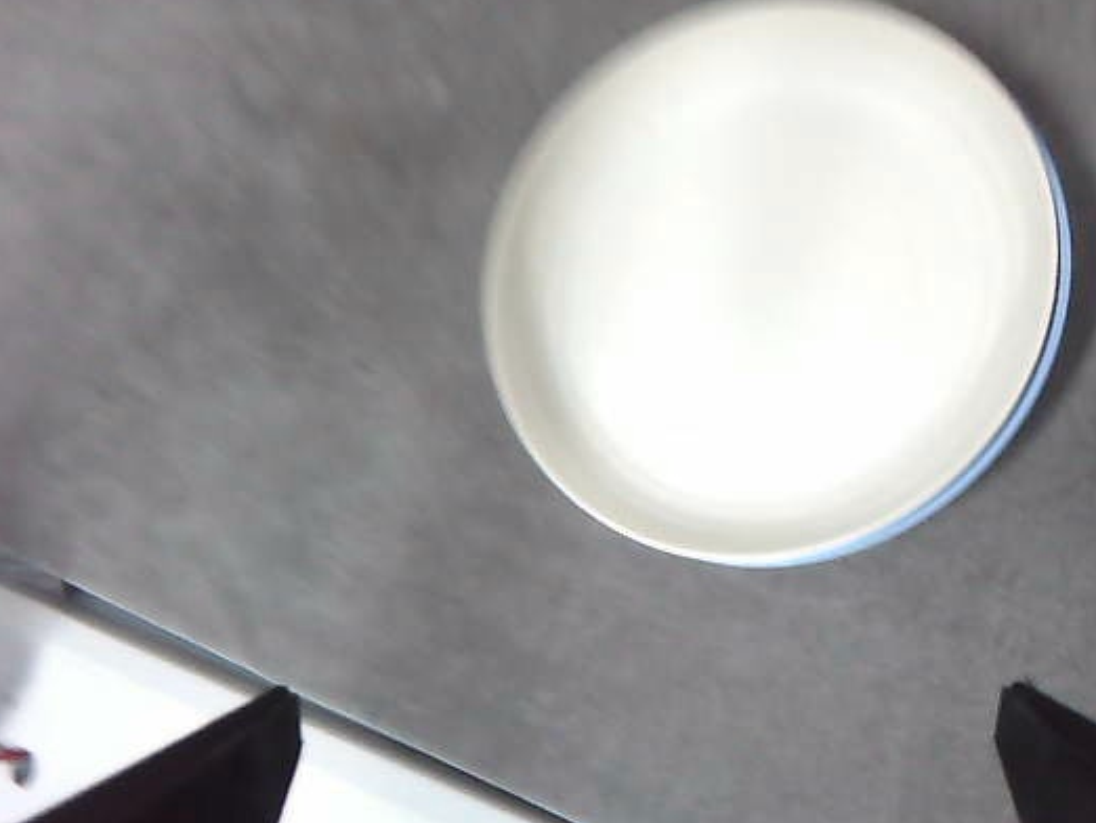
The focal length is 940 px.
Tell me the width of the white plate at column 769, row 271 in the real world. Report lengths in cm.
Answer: 21.1 centimetres
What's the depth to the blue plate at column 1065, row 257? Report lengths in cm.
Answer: 30.4 centimetres
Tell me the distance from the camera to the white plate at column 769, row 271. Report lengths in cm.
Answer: 35.5 centimetres
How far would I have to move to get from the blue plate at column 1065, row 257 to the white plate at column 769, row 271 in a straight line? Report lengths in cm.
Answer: 10.2 centimetres
